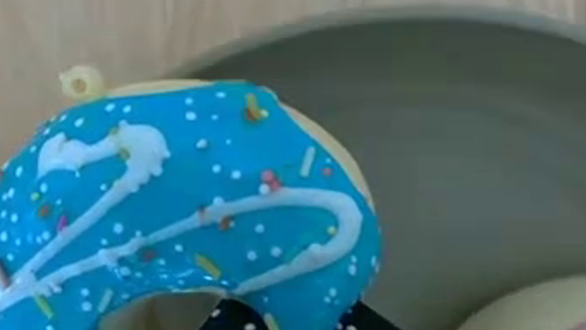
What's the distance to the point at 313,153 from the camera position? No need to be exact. In camera coordinates, the point at 313,153 has a depth of 85mm.
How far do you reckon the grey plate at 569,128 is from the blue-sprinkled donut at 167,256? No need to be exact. Going straight from the grey plate at 569,128 to the blue-sprinkled donut at 167,256 covers 98mm.
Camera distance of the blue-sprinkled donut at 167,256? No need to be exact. In camera coordinates, the blue-sprinkled donut at 167,256 has a depth of 82mm.
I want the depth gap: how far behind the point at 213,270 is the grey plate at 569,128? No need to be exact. Compared with the point at 213,270, the grey plate at 569,128 is farther from the lens by 52mm.
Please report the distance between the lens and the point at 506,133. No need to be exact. The camera is separated from the point at 506,133 by 131mm.
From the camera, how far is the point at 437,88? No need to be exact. The point at 437,88 is at a depth of 130mm.
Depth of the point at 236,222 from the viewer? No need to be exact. In camera coordinates, the point at 236,222 has a depth of 82mm.
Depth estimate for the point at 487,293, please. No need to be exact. The depth of the point at 487,293 is 137mm.
